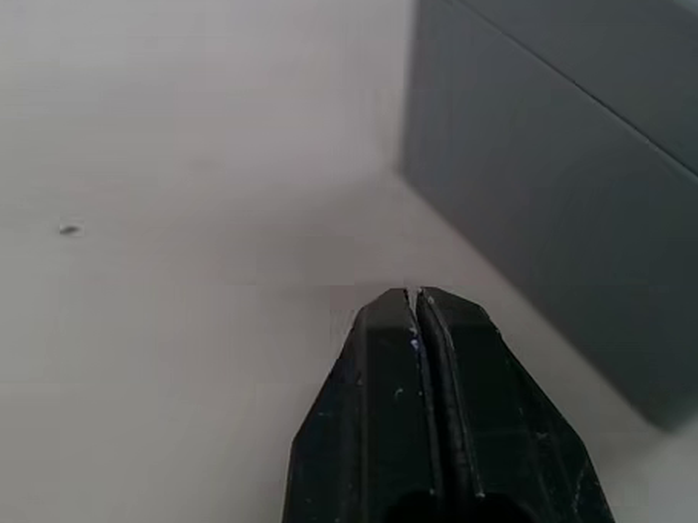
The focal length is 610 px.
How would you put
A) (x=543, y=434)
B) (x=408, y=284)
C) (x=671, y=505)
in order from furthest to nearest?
(x=408, y=284) → (x=671, y=505) → (x=543, y=434)

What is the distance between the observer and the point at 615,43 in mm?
78

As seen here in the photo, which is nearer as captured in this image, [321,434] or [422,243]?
[321,434]

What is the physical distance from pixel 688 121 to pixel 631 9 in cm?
1.6

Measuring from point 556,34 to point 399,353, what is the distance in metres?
0.05

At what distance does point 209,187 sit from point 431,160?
0.04 meters

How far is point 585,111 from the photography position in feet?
0.28

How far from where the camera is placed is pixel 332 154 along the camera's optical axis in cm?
12.8

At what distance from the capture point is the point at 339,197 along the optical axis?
0.12 metres

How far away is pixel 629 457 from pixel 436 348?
0.139 feet

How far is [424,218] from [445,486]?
68mm

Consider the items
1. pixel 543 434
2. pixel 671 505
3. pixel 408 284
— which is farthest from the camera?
pixel 408 284

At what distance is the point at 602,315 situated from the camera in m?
0.10

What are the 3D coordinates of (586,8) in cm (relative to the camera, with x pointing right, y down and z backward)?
(3.1, -3.3, -7.9)

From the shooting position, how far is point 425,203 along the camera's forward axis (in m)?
0.12

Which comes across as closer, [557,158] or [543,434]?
[543,434]

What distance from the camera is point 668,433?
99 mm

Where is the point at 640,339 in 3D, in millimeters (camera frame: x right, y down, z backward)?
(46, 12, -95)

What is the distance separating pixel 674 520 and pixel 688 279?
0.121 feet

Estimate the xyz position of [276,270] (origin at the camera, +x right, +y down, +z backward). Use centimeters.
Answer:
(-1.3, 0.2, -11.1)

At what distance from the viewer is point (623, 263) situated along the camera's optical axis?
8.9cm

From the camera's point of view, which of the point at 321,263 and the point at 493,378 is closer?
the point at 493,378

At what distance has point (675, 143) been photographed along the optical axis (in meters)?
0.08
